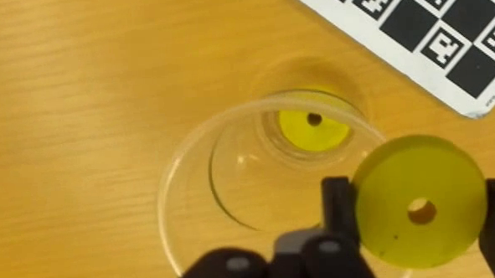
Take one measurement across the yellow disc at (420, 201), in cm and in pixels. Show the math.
Physical size ~ 3.7 cm
Edge pixels: (413, 135), (428, 268)
Size in pixels = sqrt((428 - 413)**2 + (268 - 135)**2) = 134 px
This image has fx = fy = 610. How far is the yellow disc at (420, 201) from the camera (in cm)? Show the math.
Depth = focal length * physical size / size in pixels = 610 * 3.7 / 134 = 16.8 cm
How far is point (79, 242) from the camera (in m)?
0.36
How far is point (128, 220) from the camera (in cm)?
35.2
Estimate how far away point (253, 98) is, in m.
0.32
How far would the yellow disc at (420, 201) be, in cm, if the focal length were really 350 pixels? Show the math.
Depth = focal length * physical size / size in pixels = 350 * 3.7 / 134 = 9.7 cm
